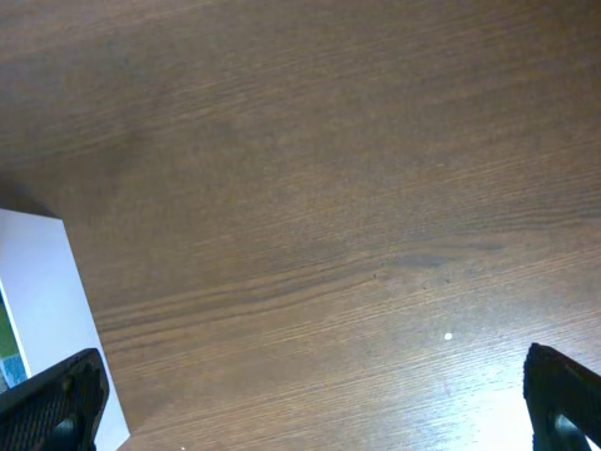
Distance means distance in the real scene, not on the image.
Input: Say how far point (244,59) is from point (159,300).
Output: 219 mm
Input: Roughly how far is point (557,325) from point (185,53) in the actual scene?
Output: 392 mm
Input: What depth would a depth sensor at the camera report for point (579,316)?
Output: 333 mm
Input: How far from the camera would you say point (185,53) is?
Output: 356 mm
